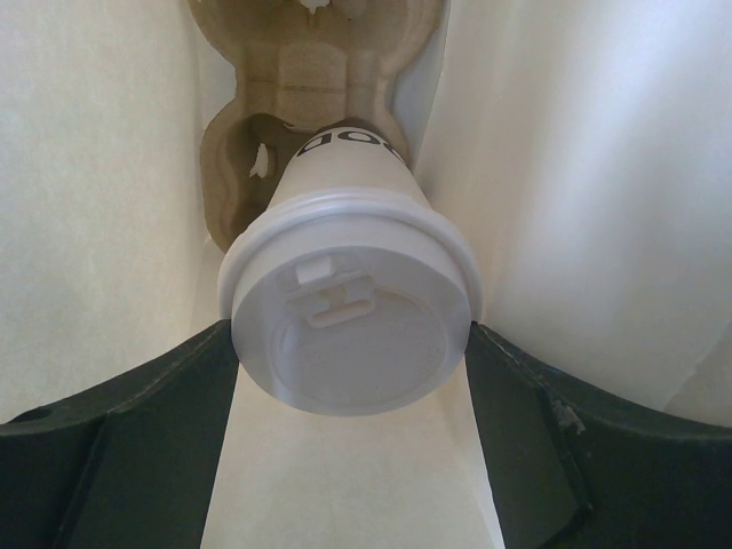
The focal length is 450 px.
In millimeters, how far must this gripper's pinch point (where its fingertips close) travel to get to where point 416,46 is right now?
156

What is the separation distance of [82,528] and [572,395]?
87mm

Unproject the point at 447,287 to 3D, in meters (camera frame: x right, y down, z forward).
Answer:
(0.026, 0.003, 0.131)

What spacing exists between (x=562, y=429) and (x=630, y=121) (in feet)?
0.254

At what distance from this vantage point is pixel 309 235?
4.98 inches

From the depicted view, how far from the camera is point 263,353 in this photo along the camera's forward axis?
140mm

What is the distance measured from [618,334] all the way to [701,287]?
23 millimetres

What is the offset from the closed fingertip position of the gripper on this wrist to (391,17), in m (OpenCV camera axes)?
(0.018, -0.145, 0.067)

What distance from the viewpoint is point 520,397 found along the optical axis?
9.9 centimetres

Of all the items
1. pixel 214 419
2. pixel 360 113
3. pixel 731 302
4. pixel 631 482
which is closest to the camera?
pixel 631 482

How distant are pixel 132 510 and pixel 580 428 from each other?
0.257 feet

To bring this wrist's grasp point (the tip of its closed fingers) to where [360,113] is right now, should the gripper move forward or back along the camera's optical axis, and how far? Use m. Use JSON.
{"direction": "forward", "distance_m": 0.092}

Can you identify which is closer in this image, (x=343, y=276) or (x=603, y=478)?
(x=603, y=478)

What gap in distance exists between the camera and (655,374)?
0.101 m

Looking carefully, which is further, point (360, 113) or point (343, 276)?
point (360, 113)

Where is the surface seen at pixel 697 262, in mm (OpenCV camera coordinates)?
(72, -3, 94)

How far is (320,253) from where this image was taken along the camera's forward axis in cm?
12.2

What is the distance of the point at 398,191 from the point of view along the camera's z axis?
14.5cm

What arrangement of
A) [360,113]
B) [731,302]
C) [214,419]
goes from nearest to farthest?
[731,302], [214,419], [360,113]

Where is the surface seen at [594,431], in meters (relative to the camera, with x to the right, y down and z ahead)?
(0.037, 0.024, 0.069)

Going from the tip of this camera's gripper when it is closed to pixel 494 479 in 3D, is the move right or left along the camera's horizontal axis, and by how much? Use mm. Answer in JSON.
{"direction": "right", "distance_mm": 38}

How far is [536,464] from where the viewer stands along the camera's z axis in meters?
0.091

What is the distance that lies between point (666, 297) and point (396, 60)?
178 mm

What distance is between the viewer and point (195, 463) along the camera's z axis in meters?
0.108

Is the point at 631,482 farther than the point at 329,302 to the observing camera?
No

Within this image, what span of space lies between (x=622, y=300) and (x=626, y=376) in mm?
19

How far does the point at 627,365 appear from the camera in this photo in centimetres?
10.8
